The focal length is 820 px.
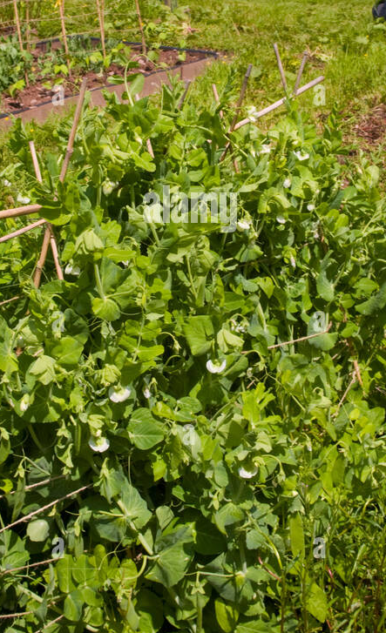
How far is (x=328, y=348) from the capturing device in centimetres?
229

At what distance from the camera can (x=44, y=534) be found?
1867 millimetres

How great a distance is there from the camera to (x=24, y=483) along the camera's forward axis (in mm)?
1921

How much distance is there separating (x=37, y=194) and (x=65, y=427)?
23.5 inches

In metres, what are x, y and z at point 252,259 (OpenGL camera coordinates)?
(0.17, 0.16, -2.31)

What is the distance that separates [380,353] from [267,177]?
76cm

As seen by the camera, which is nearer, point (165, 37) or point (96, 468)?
point (96, 468)

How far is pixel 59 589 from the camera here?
72.7 inches

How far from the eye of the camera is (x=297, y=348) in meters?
2.36

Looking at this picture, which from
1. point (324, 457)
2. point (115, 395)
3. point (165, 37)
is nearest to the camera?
point (115, 395)

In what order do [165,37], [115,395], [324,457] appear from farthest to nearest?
[165,37] > [324,457] > [115,395]

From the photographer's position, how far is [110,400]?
1.79 metres

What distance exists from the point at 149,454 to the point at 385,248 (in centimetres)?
98

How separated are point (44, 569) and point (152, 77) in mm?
5329

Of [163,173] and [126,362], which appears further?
[163,173]

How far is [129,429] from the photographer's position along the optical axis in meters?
1.82

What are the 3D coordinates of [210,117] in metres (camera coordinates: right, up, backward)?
(0.05, 0.60, -2.42)

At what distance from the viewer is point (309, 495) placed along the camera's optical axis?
196 centimetres

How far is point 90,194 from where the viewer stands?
2127 mm

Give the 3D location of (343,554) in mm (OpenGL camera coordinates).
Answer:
(360, -566, -2013)

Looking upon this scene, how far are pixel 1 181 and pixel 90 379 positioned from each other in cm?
197

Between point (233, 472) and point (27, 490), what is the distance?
49 centimetres

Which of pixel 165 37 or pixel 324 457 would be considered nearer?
pixel 324 457
